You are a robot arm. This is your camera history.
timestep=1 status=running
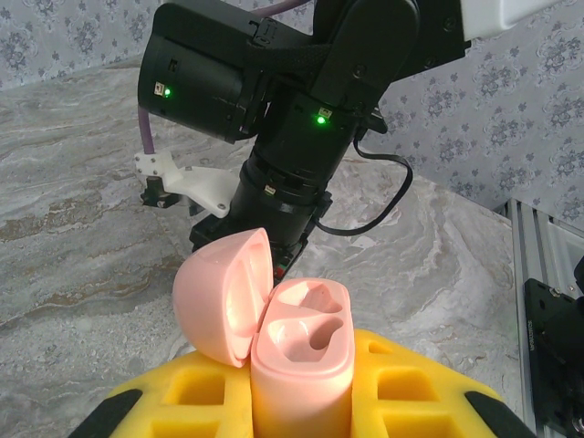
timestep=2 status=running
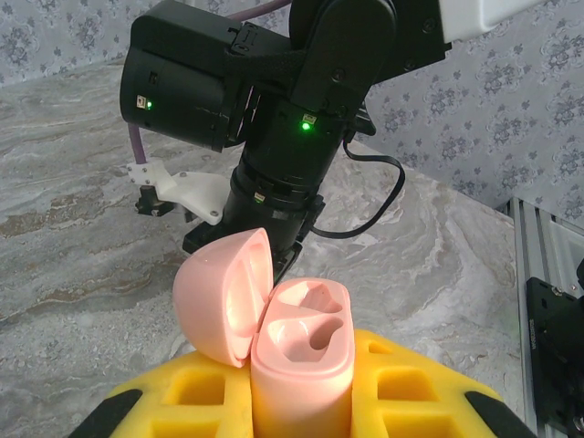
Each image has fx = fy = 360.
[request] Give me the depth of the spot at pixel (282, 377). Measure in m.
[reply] About 0.060 meters
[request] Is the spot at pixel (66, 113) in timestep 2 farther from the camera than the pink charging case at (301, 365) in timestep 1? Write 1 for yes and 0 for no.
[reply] 1
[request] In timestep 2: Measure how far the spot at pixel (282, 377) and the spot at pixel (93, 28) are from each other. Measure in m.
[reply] About 0.702 meters
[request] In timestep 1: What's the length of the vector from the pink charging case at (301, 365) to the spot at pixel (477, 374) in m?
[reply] About 0.362 meters
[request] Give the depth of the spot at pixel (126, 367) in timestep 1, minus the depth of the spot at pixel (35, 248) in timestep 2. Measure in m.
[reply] -0.047 meters
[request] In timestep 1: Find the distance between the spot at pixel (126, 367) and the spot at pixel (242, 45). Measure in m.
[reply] About 0.242 meters
